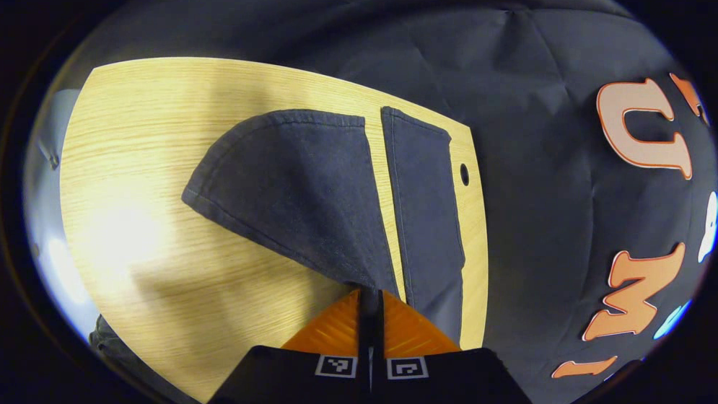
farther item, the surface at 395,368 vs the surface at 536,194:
the surface at 536,194
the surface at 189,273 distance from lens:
131 millimetres
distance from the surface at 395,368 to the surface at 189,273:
156 millimetres
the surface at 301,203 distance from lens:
201 millimetres
